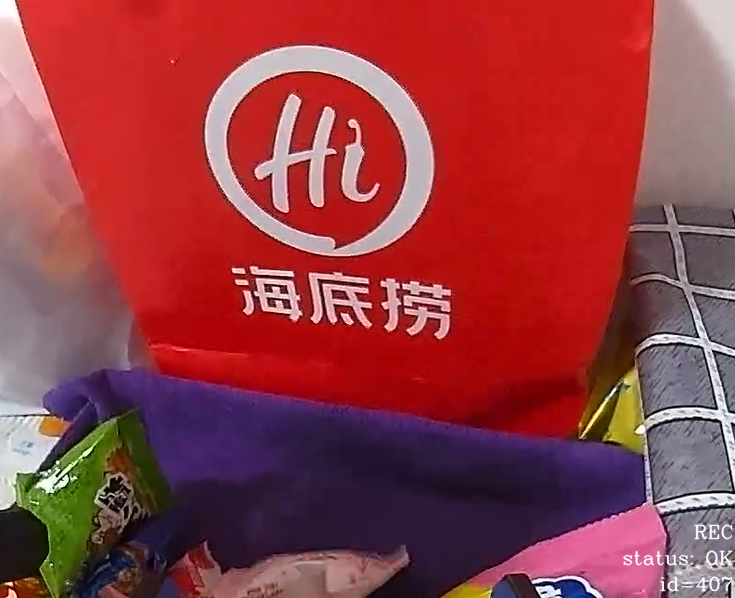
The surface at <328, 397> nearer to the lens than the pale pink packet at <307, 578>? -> No.
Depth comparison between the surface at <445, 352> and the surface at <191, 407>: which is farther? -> The surface at <191, 407>.
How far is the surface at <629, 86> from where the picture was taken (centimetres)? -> 16.1 cm.
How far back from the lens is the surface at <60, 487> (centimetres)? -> 19.8 cm.
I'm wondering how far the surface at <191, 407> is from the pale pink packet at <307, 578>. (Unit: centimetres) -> 12.4 cm.
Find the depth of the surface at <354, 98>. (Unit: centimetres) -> 18.4 cm.
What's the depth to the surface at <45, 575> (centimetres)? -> 18.8 cm.
